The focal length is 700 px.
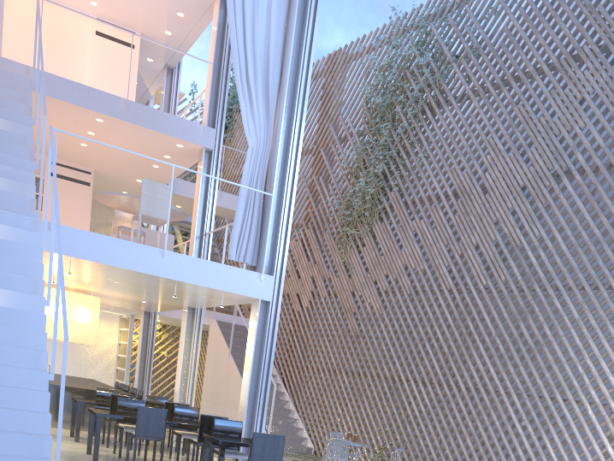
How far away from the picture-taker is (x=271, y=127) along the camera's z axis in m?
5.40

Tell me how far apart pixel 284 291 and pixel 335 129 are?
172 centimetres

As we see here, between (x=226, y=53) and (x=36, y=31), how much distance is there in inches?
59.5

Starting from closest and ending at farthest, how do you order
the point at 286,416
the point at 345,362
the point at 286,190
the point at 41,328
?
the point at 41,328 → the point at 286,190 → the point at 345,362 → the point at 286,416

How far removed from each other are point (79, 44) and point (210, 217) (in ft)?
7.23

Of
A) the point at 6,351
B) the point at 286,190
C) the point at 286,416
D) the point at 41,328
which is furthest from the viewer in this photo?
the point at 286,416

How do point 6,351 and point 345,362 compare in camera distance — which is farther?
point 345,362

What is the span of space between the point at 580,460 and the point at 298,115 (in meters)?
2.94

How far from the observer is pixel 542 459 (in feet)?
15.7

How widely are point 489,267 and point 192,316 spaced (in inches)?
107

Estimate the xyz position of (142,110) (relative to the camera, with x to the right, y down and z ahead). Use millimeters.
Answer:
(-1337, -871, 6843)

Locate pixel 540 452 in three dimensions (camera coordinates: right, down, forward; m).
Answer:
(1.66, 1.44, 4.82)

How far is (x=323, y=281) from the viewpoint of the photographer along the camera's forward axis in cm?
797

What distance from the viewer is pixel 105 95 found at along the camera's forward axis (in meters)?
6.74

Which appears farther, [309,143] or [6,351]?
[309,143]

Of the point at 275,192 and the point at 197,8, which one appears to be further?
the point at 197,8

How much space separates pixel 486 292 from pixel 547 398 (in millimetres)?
1115

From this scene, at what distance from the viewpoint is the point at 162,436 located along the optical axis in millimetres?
4571

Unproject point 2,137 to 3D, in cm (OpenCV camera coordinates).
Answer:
(-204, -54, 559)

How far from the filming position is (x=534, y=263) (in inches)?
214

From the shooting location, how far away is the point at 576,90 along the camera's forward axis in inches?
221

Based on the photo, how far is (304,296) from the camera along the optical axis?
824 cm

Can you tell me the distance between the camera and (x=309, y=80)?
213 inches
